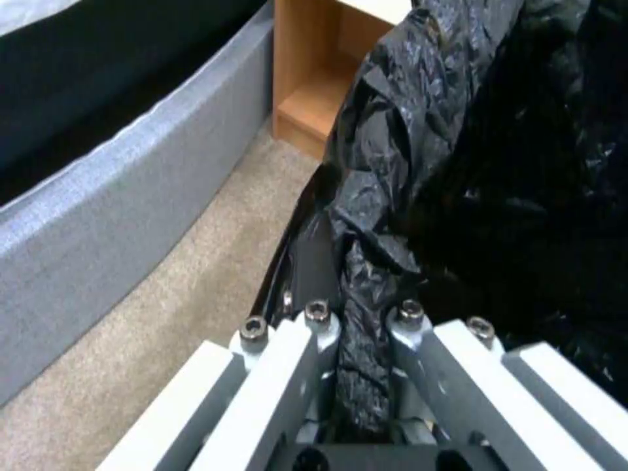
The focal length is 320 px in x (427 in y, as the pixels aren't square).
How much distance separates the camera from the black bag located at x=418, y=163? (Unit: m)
Approximately 0.142 m.
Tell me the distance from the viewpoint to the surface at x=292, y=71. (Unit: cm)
Approximately 71.8 cm.
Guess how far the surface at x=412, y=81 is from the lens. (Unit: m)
Approximately 0.140 m.
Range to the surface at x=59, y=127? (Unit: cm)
Approximately 37.5 cm.
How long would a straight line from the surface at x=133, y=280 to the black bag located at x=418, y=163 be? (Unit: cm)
Approximately 52.1 cm.
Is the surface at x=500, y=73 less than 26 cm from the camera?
Yes.
